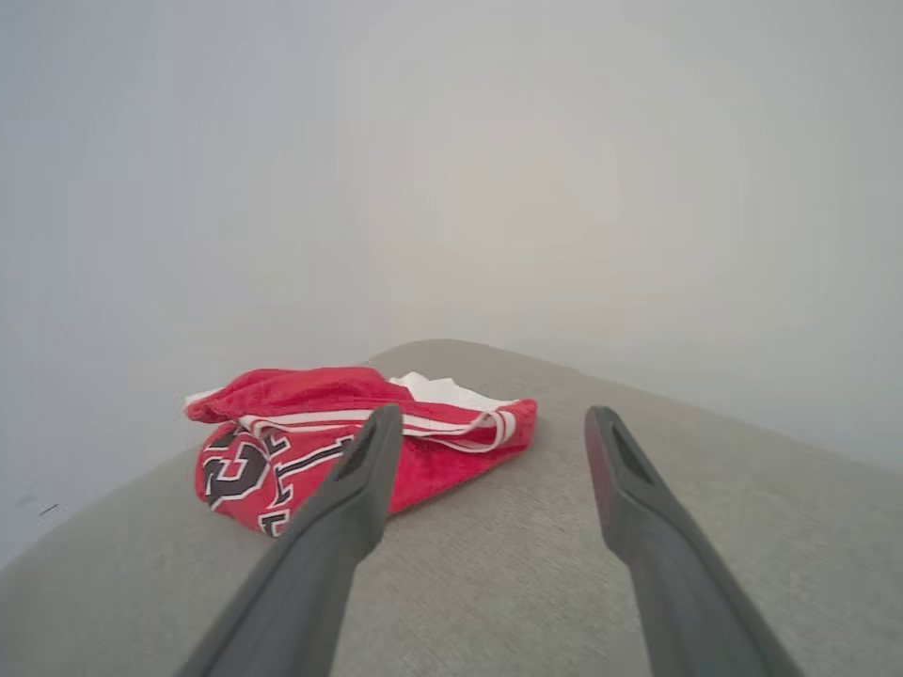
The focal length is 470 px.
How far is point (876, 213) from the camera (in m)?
0.374
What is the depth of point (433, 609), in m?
0.247
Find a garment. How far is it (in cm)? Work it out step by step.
Pixel: (290, 415)
Endpoints: (197, 463), (535, 414)
Span in the image = √((535 − 197)² + (463 − 414)²) = 342 px
True span ≈ 24.5 cm
Depth = focal length × true span / span in the image = 470 × 24.5 / 342 = 33.7 cm
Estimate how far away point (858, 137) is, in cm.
36.1
